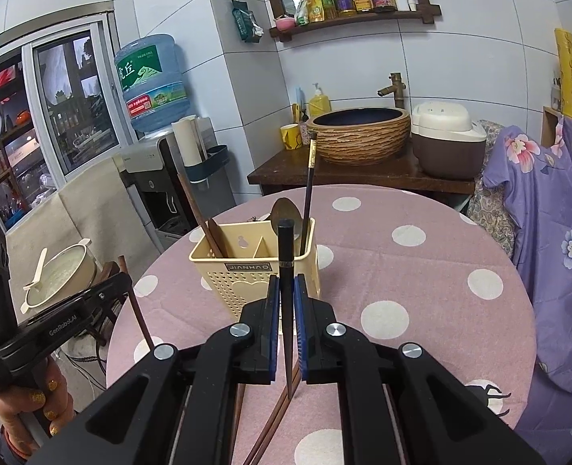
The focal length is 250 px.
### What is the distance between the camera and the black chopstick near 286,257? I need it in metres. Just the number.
0.120

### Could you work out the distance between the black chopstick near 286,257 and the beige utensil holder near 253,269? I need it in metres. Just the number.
0.143

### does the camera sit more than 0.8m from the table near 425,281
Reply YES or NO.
NO

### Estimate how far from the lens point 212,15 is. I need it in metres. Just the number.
0.597

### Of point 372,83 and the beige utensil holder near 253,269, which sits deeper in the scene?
point 372,83

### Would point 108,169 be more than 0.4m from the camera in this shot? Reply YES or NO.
YES

